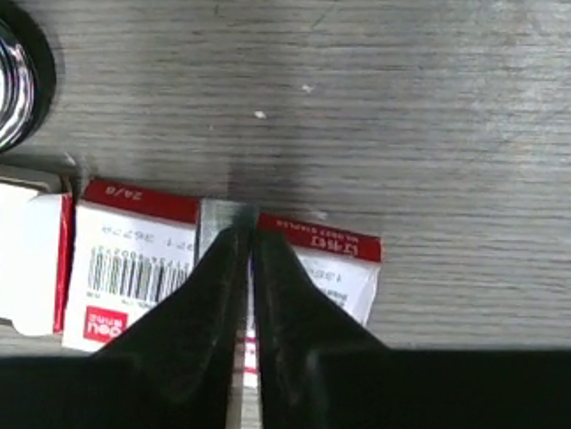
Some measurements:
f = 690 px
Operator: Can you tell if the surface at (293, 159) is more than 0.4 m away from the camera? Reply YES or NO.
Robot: NO
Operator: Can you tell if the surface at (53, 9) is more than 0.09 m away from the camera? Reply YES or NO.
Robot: YES
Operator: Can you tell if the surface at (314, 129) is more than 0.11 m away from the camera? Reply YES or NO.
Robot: YES
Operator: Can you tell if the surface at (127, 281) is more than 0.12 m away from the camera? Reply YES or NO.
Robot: YES
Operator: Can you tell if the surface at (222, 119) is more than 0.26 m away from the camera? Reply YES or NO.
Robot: NO
